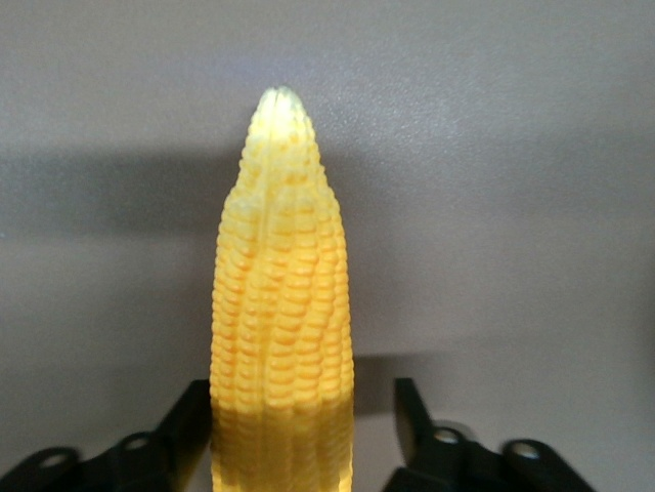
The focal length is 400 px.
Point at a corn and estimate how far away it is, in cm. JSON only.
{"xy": [281, 308], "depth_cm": 11.9}
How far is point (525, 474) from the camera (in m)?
0.092
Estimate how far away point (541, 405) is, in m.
0.168
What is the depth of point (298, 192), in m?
0.117
